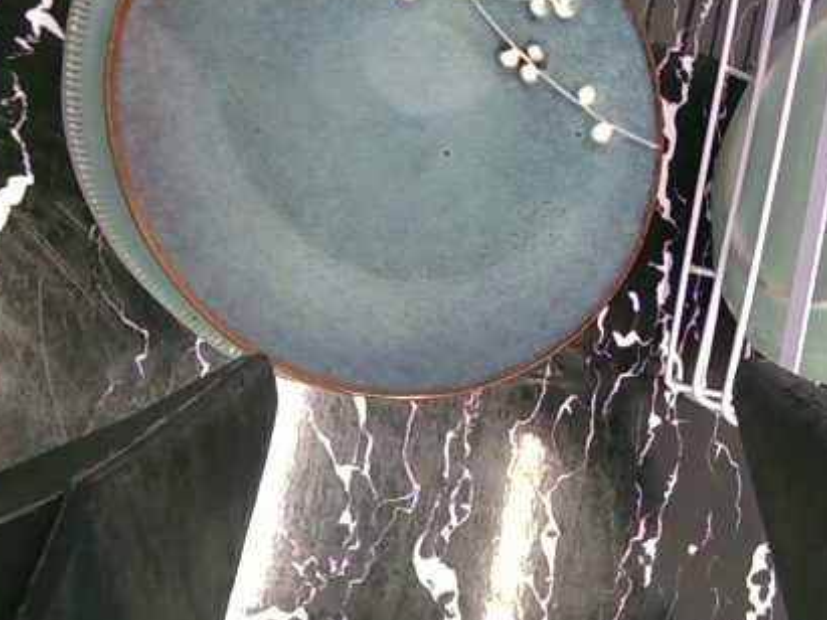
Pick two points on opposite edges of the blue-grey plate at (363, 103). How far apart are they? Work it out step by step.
Physical size ≈ 22.5 cm
Edge pixels: (73, 10), (653, 203)
Size in pixels = √((653 − 73)² + (203 − 10)²) = 611 px
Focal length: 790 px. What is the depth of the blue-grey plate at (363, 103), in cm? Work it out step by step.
Depth = focal length × physical size ÷ size in pixels = 790 × 22.5 ÷ 611 = 29.1 cm
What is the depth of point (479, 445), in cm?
37.7
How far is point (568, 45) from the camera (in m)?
0.33
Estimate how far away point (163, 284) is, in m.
0.26
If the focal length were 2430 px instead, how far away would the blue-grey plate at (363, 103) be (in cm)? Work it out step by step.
Depth = focal length × physical size ÷ size in pixels = 2430 × 22.5 ÷ 611 = 89.5 cm
